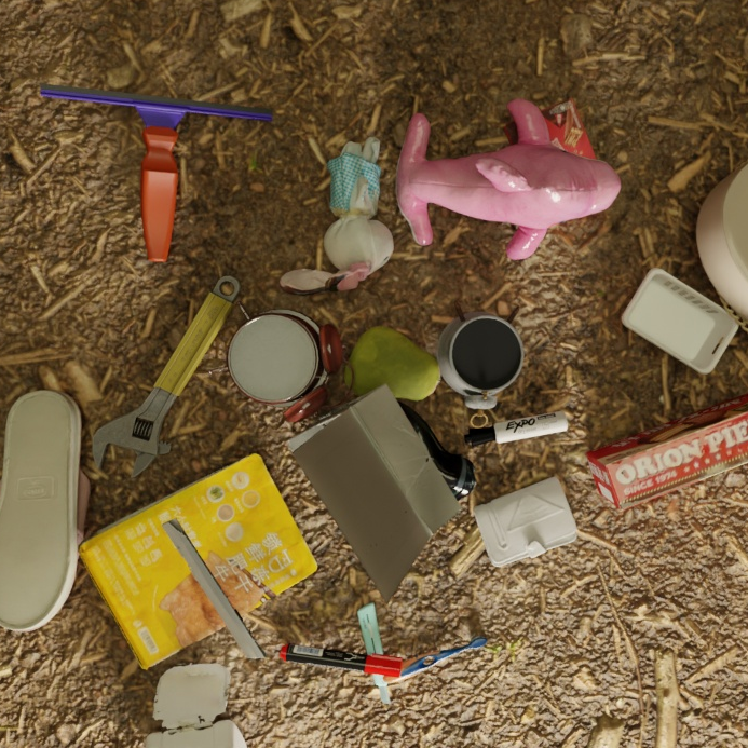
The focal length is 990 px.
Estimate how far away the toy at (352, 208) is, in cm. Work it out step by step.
Opposite edges: (374, 137), (311, 294)
Real span ≈ 19.7 cm
Apparent span = √((374 - 311)² + (294 - 137)²) = 169 px
Depth = focal length × real span / apparent span = 990 × 19.7 / 169 = 115.4 cm
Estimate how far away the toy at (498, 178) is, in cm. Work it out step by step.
Opposite edges: (396, 180), (620, 180)
Real span ≈ 25.5 cm
Apparent span = 620 - 396 = 224 px
Depth = focal length × real span / apparent span = 990 × 25.5 / 224 = 112.7 cm
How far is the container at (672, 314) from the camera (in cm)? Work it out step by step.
Opposite edges: (635, 292), (726, 349)
Real span ≈ 13.1 cm
Apparent span = √((726 - 635)² + (349 - 292)²) = 107 px
Depth = focal length × real span / apparent span = 990 × 13.1 / 107 = 121.2 cm
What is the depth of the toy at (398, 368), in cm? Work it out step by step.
Opposite edges: (346, 367), (439, 367)
Real span ≈ 11.0 cm
Apparent span = 439 - 346 = 93 px
Depth = focal length × real span / apparent span = 990 × 11.0 / 93 = 117.1 cm
